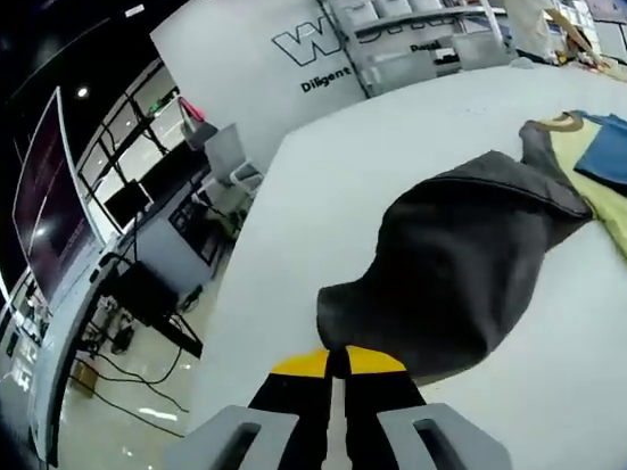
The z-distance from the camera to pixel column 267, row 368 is 0.16m.
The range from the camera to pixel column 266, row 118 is 2.34m.
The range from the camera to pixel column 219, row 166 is 1.91m.
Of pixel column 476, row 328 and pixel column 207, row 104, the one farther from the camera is pixel column 207, row 104.
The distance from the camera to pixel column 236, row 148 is 1.81m.
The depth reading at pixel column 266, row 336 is 0.19m.
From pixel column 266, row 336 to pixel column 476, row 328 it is 0.16m.
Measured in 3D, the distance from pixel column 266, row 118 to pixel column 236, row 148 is 0.76m.
